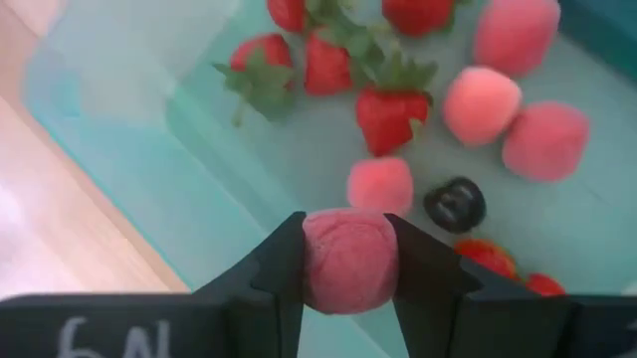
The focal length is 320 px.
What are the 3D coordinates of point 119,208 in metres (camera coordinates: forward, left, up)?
(0.204, 0.127, -0.018)

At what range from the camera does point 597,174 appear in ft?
0.482

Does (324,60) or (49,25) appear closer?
(324,60)

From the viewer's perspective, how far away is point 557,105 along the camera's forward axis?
0.130m

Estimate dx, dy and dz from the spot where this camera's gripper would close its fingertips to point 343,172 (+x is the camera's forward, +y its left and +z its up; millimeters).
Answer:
(64, -2, 23)

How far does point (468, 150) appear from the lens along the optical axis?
0.158m

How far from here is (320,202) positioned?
0.577ft

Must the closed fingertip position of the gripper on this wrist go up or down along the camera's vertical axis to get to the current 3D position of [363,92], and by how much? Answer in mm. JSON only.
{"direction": "up", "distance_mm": 59}

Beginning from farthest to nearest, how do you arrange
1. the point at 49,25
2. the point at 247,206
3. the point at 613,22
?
1. the point at 49,25
2. the point at 247,206
3. the point at 613,22

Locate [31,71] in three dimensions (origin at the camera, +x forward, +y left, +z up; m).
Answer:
(0.218, 0.197, 0.075)

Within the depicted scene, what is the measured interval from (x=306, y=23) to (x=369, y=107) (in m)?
0.052

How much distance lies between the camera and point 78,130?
0.211 m

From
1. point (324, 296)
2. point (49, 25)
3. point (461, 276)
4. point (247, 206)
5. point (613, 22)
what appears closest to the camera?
point (461, 276)

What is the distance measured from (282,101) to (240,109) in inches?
1.06

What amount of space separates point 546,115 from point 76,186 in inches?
10.53

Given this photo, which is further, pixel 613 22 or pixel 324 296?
pixel 613 22

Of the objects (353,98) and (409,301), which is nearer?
(409,301)

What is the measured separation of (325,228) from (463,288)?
0.036 meters

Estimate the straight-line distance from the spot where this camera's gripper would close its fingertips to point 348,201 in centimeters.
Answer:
5.1

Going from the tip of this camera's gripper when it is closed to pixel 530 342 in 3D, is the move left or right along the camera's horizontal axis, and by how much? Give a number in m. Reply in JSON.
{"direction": "right", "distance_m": 0.017}

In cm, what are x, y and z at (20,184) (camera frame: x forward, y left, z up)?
(22.1, 20.7, -0.3)

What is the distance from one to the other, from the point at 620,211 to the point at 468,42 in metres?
0.104

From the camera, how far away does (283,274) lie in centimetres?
6.5

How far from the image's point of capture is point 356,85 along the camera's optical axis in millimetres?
153

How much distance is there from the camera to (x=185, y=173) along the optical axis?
0.194m

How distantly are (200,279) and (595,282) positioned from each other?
20.4cm

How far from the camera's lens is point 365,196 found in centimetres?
14.9
